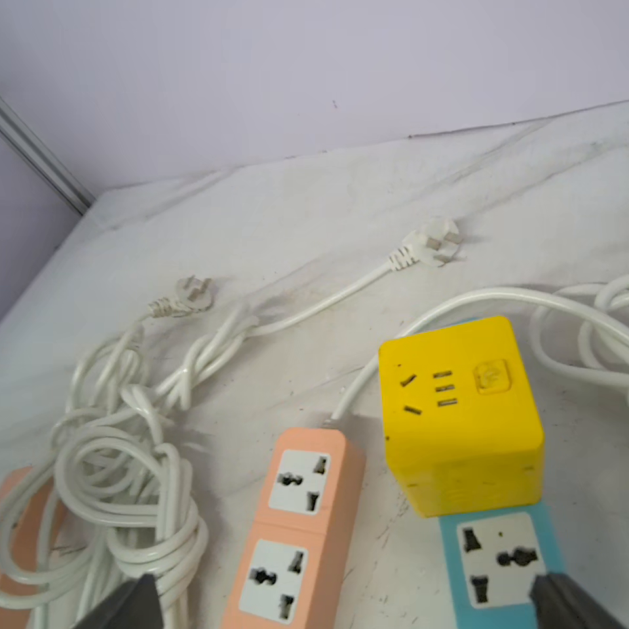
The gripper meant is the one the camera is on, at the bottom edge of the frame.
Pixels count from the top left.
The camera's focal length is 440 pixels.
> How far are the pincers' tips from the yellow cube (metres)? A rough figure will do.
0.09
